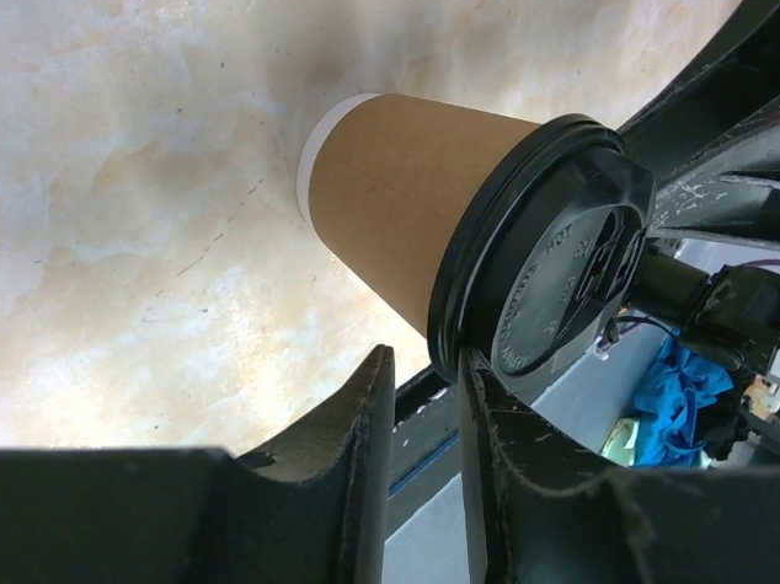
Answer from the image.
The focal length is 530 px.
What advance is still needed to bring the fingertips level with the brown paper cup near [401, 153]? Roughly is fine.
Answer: 2 inches
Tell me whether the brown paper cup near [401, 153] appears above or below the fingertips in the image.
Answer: above
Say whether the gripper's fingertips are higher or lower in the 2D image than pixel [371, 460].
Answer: higher
